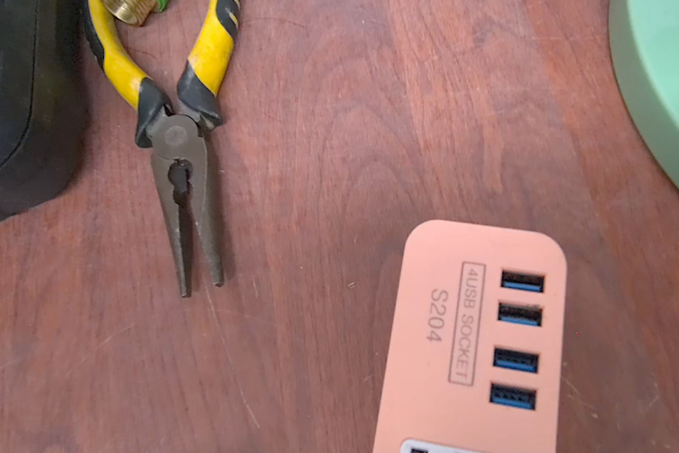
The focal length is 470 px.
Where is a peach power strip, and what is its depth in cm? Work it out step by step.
Position in the image: (476, 334)
Edge pixels: (375, 439), (555, 450)
Size in pixels = sqrt((555 - 375)^2 + (450 - 439)^2) = 180 px
True size: about 4.9 cm
Depth = focal length * true size / size in pixels = 470 * 4.9 / 180 = 12.8 cm
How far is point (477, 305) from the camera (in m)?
0.14
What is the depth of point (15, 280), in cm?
19.8
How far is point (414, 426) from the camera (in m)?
0.13
